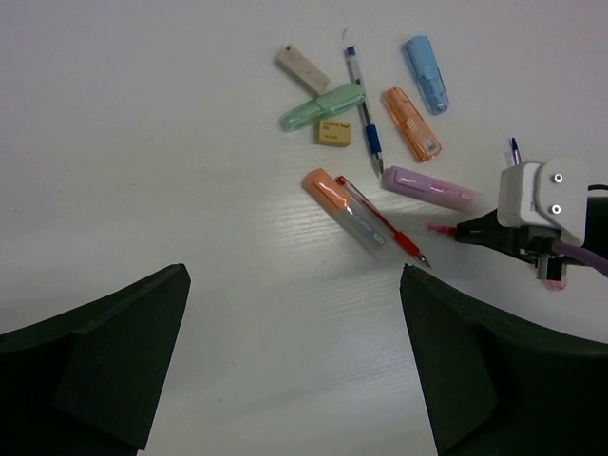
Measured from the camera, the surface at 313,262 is 0.360 metres away.
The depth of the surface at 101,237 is 0.313 metres.
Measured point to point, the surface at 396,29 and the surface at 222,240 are 0.292 metres apart.
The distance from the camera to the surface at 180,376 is 0.323 metres.
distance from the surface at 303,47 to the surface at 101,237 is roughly 0.261 metres
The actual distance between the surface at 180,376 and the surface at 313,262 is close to 0.156 metres.
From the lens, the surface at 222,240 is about 0.339 metres away.
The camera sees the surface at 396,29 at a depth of 0.401 metres.
